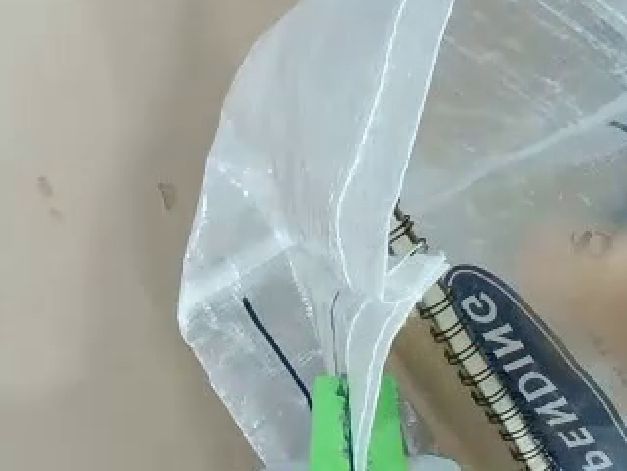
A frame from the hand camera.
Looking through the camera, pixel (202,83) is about 363 mm away.
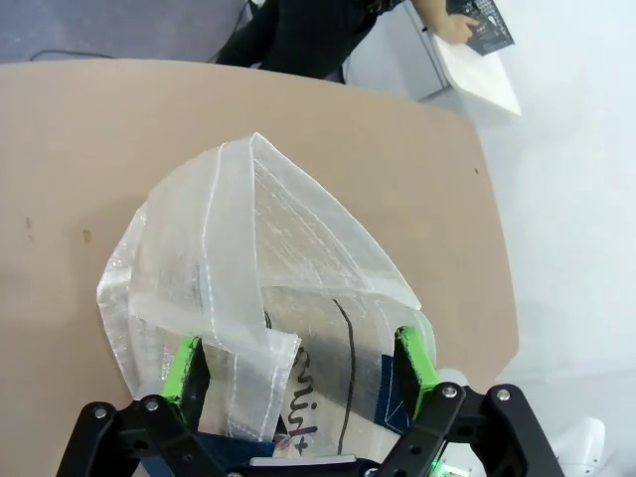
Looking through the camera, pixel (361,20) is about 733 mm away.
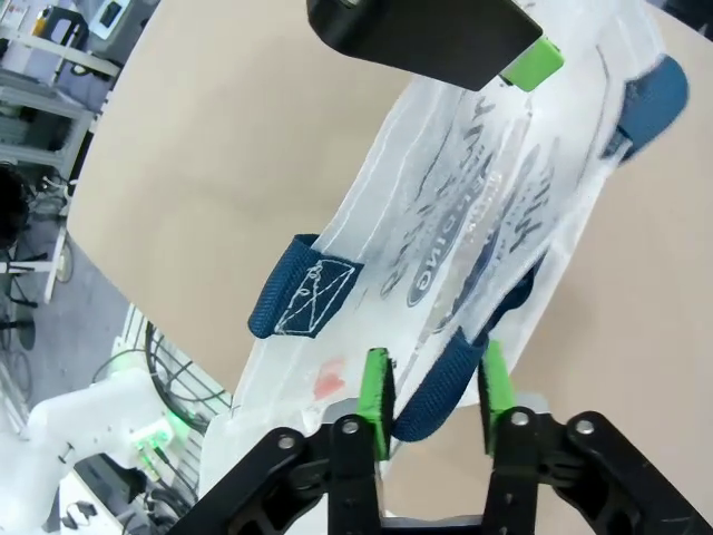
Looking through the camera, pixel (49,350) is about 1707 mm away.
